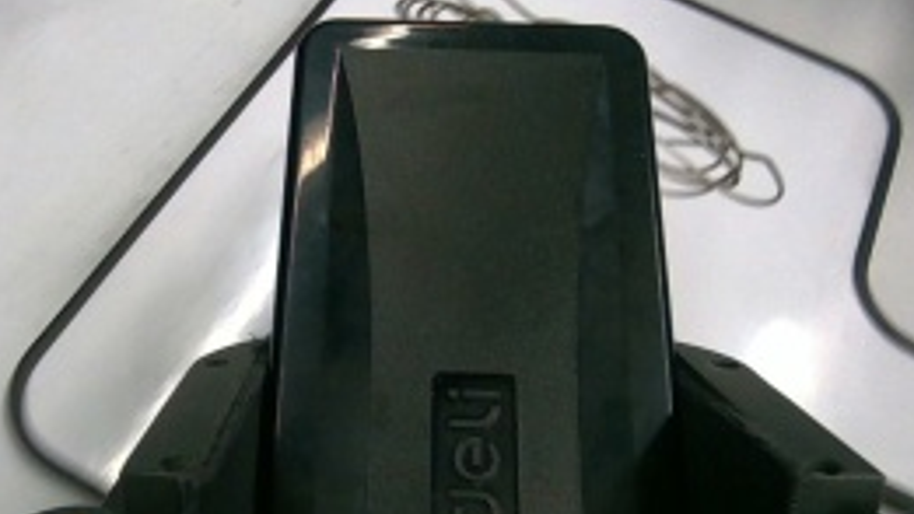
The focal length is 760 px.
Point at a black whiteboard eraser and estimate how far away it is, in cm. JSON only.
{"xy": [478, 386], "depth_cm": 8.2}
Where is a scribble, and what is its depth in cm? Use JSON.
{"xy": [684, 141], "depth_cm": 20.6}
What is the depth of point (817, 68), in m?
0.222
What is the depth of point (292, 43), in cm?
21.0
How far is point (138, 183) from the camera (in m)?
0.191
